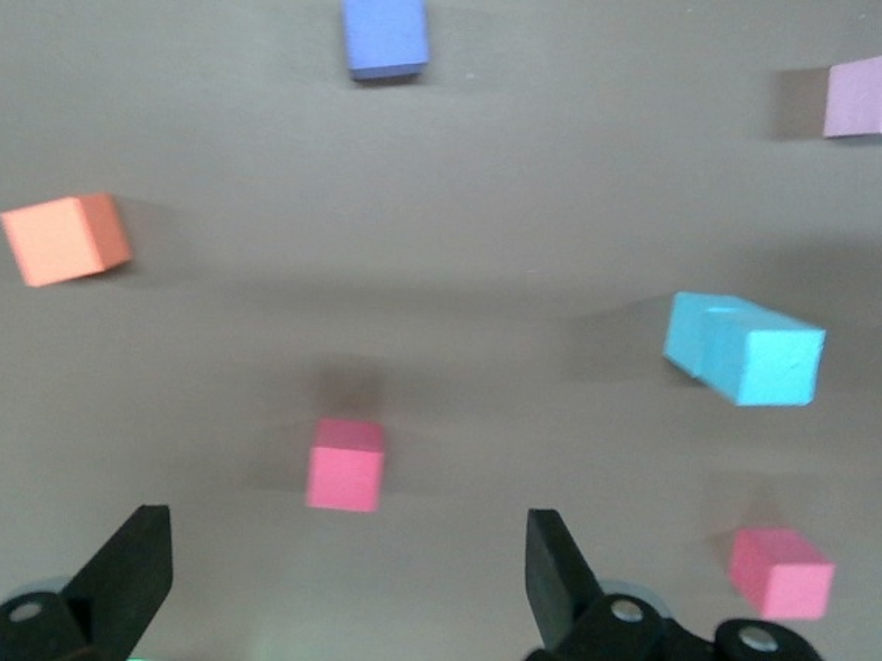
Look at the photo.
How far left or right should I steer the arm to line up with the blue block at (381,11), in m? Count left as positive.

-0.005

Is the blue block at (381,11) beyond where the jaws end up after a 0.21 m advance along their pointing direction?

yes

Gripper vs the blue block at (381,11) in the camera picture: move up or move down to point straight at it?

up

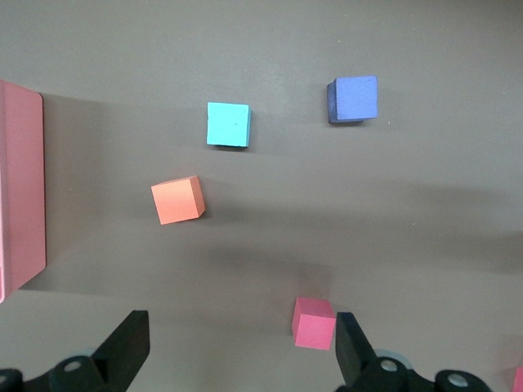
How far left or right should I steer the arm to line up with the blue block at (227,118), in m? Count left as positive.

0.042

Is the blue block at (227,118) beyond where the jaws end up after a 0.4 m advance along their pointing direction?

no

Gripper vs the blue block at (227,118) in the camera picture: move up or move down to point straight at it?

up

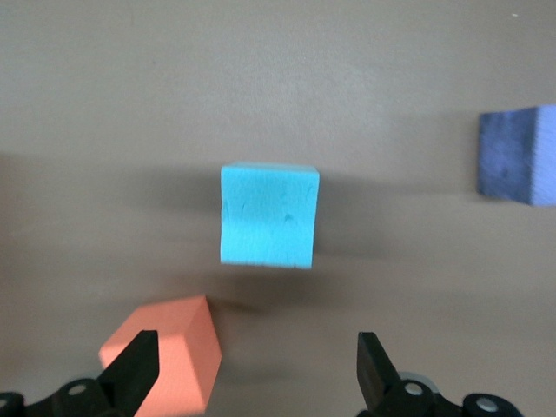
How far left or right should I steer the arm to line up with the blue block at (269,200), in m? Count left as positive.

-0.004

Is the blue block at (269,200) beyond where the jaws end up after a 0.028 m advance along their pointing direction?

yes

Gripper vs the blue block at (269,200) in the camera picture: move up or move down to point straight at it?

up

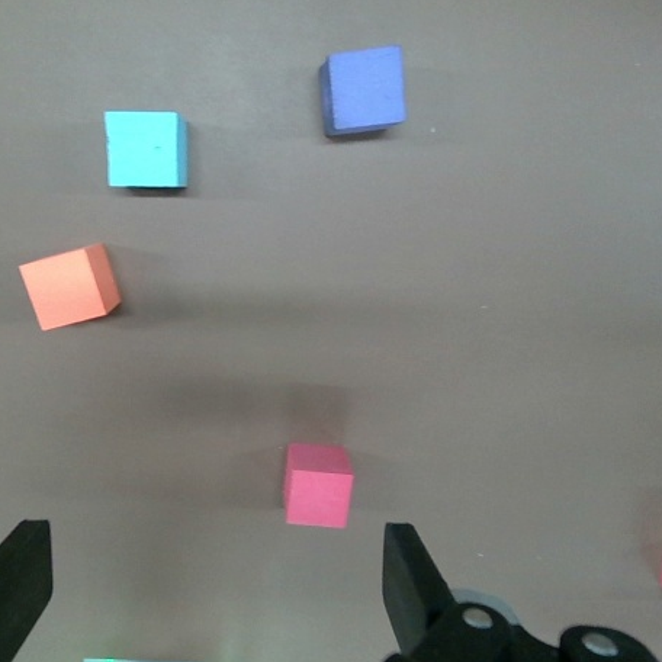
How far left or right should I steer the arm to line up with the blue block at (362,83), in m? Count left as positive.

-0.095

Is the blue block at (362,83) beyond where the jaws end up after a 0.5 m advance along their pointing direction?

no

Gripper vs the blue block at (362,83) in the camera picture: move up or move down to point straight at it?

up

